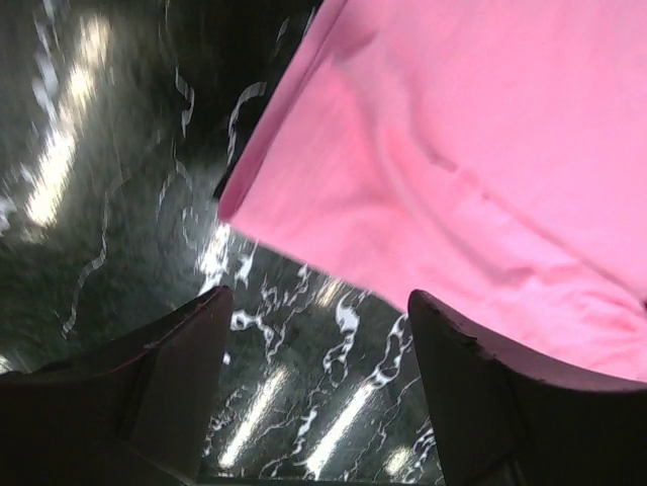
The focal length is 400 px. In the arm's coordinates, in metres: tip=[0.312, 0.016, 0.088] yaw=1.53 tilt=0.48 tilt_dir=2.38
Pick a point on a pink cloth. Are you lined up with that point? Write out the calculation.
Pink cloth: at (446, 147)
Spot straight below the gripper: (275, 215)
Gap right in the image: about 0.105 m
Gap up in the image: about 0.027 m
Image right, in the arm's axes = (cos(yaw), sin(yaw)) = (cos(1.53), sin(1.53)) = (0.041, 0.999)
Image up, in the arm's axes = (-sin(yaw), cos(yaw)) = (-0.999, 0.041)
Move = gap right * image right + gap up * image up = 0.105 * (0.041, 0.999) + 0.027 * (-0.999, 0.041) = (-0.023, 0.106) m
Goal = tip + move = (0.312, 0.016) + (-0.023, 0.106) = (0.289, 0.122) m
Distance to move = sqrt((-0.023)^2 + 0.106^2) = 0.108 m
Lined up (within 0.02 m)? 0.108 >= 0.02, so no
